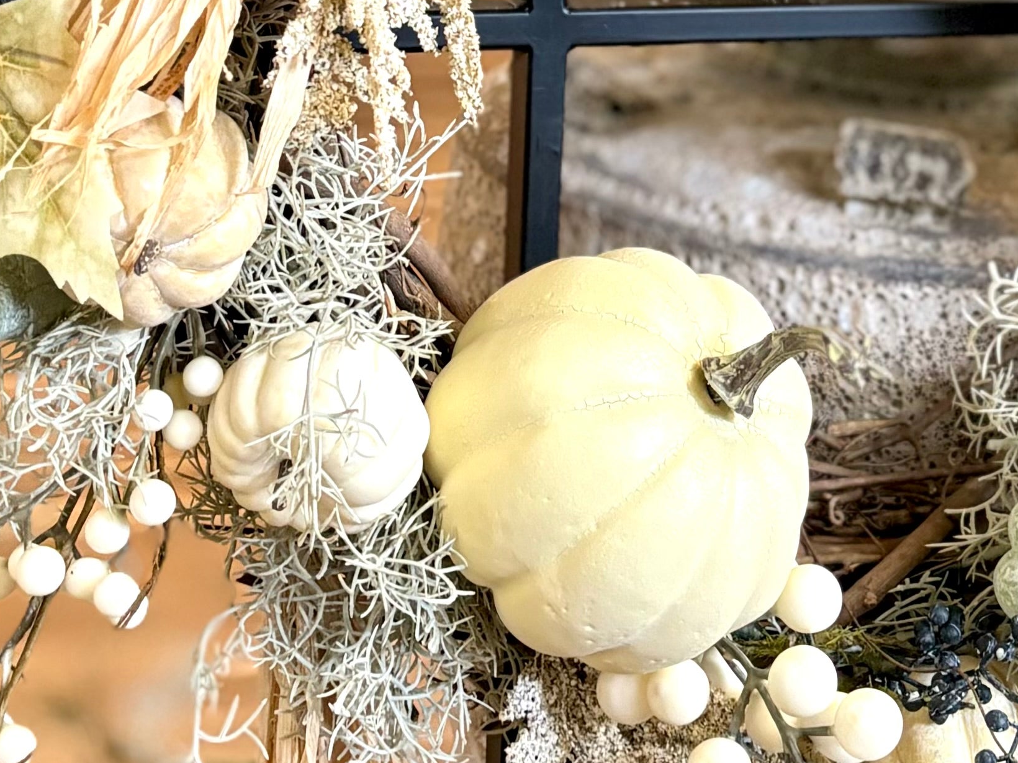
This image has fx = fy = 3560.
> From the viewpoint of this shot, is the cream mini pumpkin near 621,456 under 200 cm away?
Yes.
> From the viewpoint of this shot, is the surface at 615,471 under 36 cm away?
No.
> From the viewpoint of this shot, is the surface at 938,262 under 43 cm away?
No.
